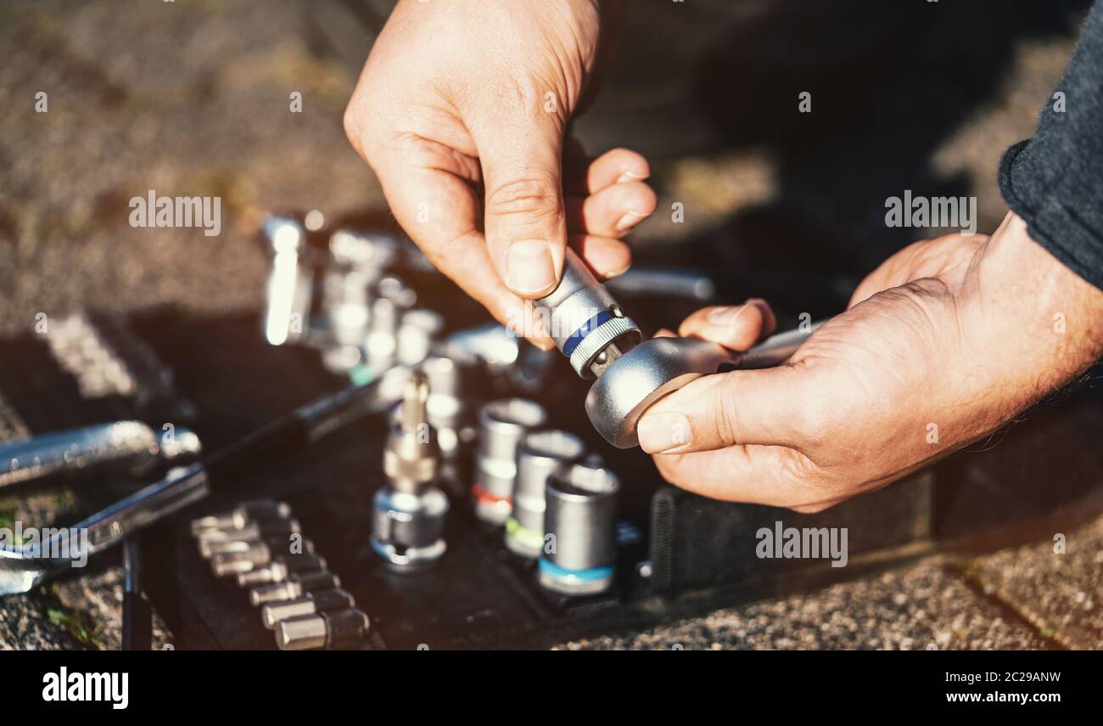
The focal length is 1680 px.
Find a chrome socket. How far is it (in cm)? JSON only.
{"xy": [580, 531], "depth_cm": 47.7}
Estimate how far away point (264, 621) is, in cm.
47.0
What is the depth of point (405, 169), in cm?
49.4
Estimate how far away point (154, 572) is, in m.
0.491
